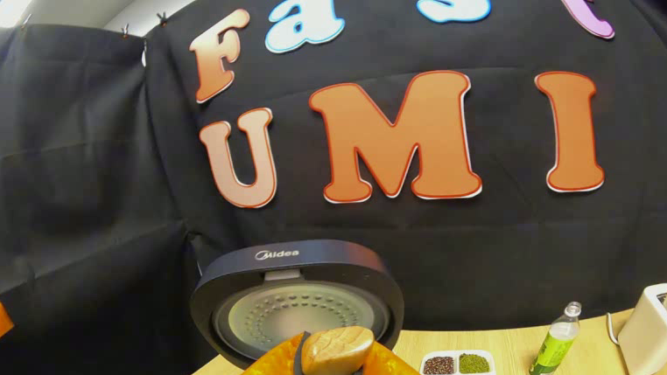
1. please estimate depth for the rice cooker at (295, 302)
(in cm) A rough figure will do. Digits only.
26
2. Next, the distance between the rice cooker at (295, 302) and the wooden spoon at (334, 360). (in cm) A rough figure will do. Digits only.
19
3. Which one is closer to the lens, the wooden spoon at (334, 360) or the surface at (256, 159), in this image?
wooden spoon at (334, 360)
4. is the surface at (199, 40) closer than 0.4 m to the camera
No.
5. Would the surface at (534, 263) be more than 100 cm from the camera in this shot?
No.
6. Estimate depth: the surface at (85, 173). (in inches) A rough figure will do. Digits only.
26
